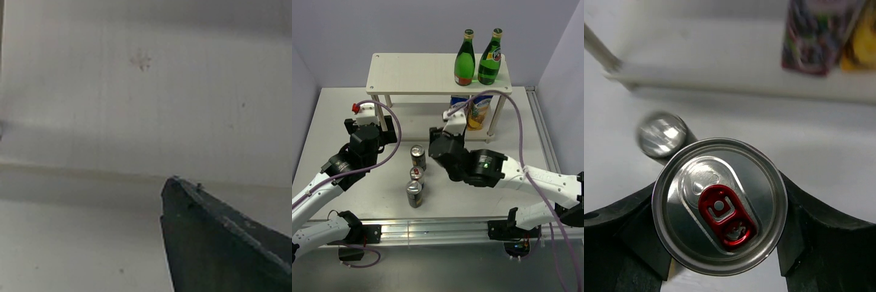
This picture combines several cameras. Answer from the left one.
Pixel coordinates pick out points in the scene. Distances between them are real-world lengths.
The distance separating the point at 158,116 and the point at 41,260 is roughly 13.3 cm.
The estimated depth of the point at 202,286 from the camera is 12.1 cm.
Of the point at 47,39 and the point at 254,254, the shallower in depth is the point at 254,254.
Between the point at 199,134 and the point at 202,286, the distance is 29.2 cm.
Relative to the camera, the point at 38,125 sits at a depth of 38.1 cm.
